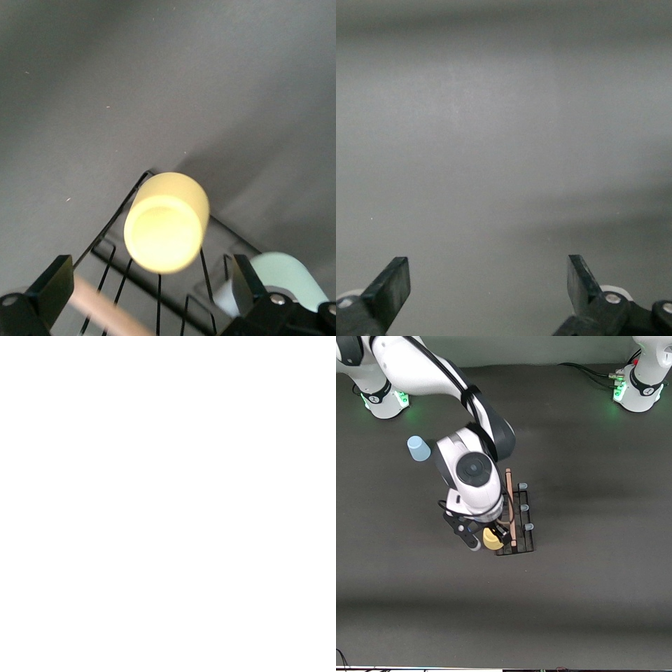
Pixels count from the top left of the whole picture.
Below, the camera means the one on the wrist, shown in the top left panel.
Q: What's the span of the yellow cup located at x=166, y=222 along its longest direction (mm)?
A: 83 millimetres
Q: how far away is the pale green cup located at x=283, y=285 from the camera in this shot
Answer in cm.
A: 22.8 centimetres
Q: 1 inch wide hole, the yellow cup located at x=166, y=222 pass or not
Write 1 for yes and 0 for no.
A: 0
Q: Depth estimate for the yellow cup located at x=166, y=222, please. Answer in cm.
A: 19.0 centimetres
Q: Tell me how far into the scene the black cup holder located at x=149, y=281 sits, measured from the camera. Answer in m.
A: 0.360 metres
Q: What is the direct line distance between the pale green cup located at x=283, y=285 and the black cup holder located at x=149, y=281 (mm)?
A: 186 millimetres
